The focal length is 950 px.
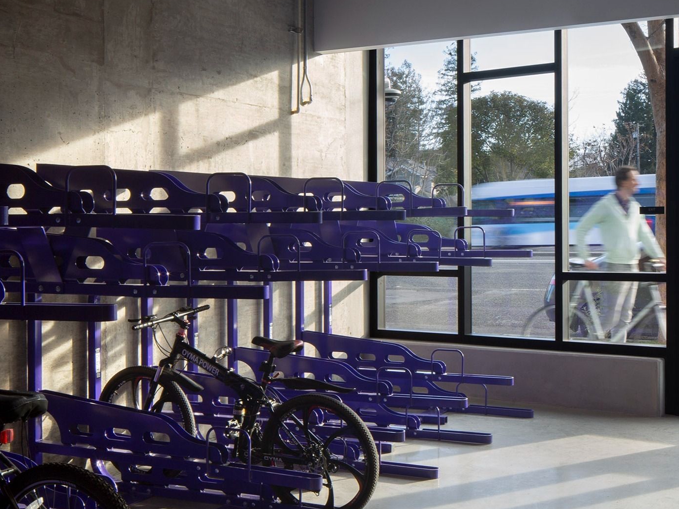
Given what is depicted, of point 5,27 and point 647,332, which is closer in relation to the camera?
point 5,27

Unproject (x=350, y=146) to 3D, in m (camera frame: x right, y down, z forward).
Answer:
(0.10, -0.90, 7.93)

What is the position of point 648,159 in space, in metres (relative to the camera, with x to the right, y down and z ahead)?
(2.32, -0.71, 6.94)

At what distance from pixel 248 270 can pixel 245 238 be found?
0.37m

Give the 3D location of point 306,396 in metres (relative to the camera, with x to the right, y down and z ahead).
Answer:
(-0.16, 0.69, 4.61)

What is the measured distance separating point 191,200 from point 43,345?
1.42 m

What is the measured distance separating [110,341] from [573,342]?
356 centimetres

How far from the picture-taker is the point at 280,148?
710cm

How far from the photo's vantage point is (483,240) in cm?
627

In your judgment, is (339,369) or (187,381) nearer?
(187,381)

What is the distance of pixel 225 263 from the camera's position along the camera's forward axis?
399cm

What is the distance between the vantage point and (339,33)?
748cm

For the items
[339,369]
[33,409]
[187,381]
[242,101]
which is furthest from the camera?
[242,101]

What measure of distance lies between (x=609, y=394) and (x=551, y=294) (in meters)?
0.94

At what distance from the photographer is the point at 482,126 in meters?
7.69

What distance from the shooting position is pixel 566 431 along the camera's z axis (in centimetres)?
627

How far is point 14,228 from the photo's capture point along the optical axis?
12.3ft

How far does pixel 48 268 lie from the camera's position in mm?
3807

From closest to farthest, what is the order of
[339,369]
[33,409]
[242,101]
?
[33,409], [339,369], [242,101]

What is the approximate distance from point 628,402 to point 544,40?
2864 mm

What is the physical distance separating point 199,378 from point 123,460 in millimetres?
946

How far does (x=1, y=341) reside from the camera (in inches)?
193

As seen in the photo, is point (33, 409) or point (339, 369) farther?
point (339, 369)
